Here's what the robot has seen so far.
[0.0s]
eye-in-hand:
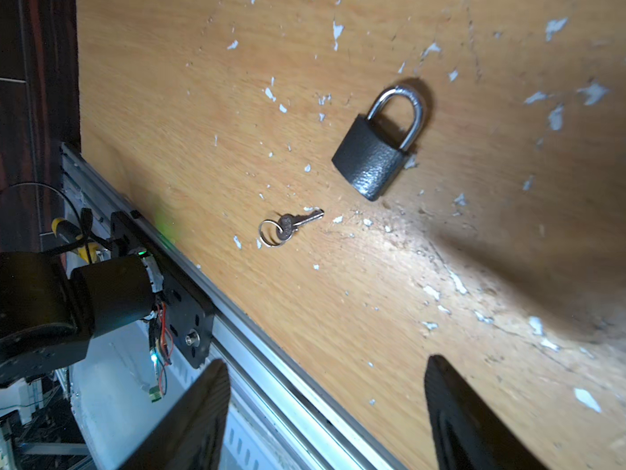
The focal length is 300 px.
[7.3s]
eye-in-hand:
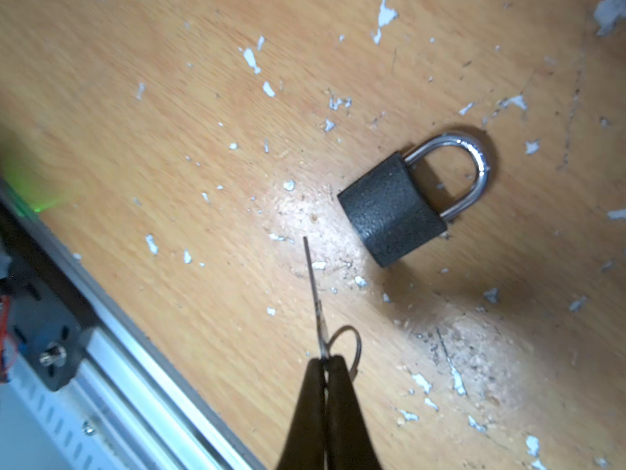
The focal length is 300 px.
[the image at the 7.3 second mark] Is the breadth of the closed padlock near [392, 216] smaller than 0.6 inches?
no
